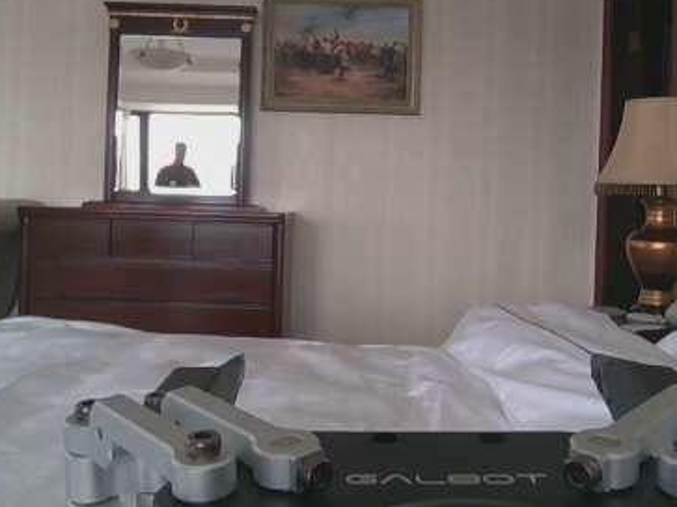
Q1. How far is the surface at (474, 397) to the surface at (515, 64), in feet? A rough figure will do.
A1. 9

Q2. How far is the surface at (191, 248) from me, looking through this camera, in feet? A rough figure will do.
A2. 11

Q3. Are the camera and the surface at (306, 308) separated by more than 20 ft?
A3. no

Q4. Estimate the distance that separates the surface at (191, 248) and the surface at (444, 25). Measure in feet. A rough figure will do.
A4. 5

